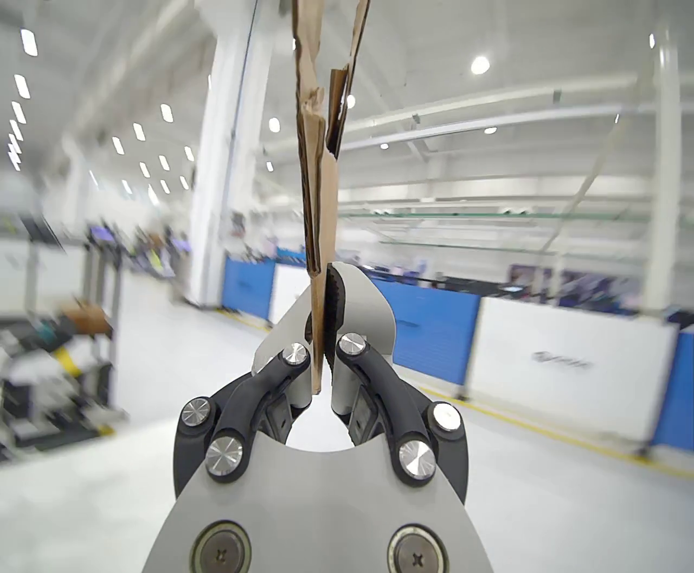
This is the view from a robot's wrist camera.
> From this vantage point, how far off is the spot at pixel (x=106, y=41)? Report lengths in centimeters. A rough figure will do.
I'd say 355 cm.
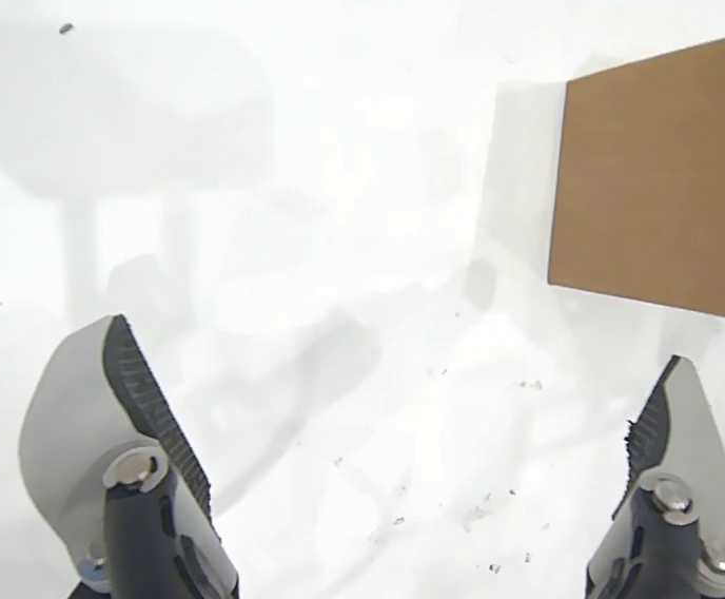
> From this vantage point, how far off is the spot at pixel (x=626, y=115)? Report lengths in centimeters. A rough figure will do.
I'd say 17 cm.
